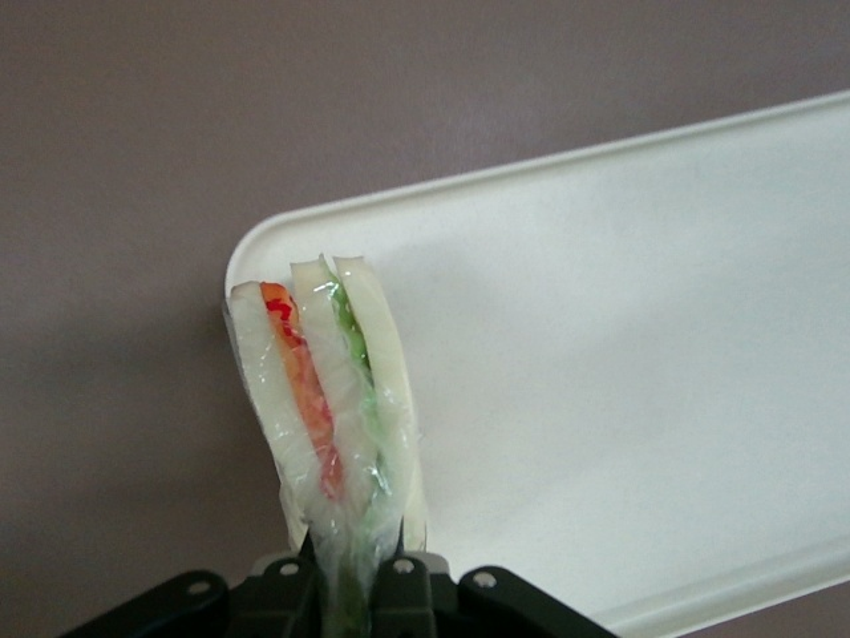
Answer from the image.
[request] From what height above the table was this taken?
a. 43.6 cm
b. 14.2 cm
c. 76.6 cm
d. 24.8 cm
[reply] d
